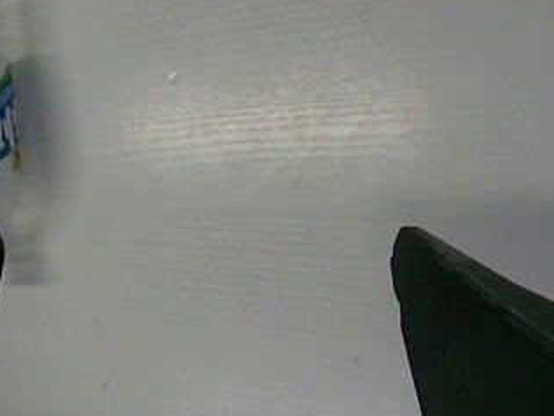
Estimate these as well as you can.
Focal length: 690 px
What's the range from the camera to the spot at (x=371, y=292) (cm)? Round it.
About 33 centimeters from the camera.

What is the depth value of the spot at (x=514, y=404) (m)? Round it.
The spot at (x=514, y=404) sits about 0.09 meters away.

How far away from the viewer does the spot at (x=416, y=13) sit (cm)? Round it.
30 centimeters or so.

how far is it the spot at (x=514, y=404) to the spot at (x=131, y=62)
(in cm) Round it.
Around 30 centimeters.

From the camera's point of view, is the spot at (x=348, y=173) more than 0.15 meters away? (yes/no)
yes

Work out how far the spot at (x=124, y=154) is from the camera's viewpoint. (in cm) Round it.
That's 36 centimeters.

